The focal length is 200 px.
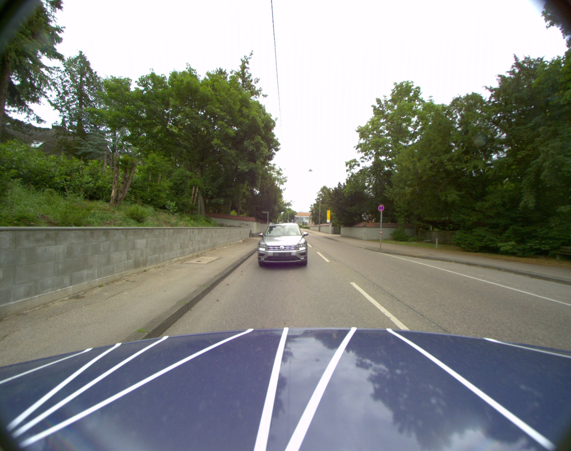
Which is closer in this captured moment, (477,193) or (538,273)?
(538,273)

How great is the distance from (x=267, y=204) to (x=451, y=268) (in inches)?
746

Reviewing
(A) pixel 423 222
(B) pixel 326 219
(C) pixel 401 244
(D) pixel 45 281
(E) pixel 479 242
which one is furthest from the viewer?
(B) pixel 326 219

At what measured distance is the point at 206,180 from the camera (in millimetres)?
18617

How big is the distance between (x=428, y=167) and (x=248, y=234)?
15.5 m

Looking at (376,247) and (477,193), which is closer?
(477,193)

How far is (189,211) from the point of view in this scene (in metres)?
13.9

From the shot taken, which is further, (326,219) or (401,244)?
(326,219)

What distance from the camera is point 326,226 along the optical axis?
44.0 meters

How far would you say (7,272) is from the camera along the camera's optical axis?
2800 mm

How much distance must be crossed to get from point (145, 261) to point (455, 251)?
1716 centimetres

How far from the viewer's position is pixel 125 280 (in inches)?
192

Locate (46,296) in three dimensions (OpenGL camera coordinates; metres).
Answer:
(-3.92, -1.11, -3.27)

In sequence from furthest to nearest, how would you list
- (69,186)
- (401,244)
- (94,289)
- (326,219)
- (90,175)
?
(326,219) → (401,244) → (90,175) → (69,186) → (94,289)

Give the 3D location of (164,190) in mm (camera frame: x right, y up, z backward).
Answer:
(-6118, 1874, -10006)

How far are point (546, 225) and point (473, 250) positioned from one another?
3.12 meters

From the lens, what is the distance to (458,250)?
45.4ft

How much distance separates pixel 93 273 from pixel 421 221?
2906 centimetres

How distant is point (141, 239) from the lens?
17.7 feet

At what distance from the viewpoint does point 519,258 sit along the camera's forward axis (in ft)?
34.1

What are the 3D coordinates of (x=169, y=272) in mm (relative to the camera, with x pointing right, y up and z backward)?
(-3571, -1377, -6111)

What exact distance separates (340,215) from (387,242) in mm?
9915

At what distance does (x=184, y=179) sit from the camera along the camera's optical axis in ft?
40.5
